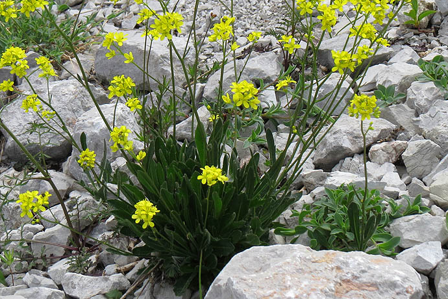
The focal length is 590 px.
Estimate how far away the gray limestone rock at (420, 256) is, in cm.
231.8
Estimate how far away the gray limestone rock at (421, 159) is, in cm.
285.7
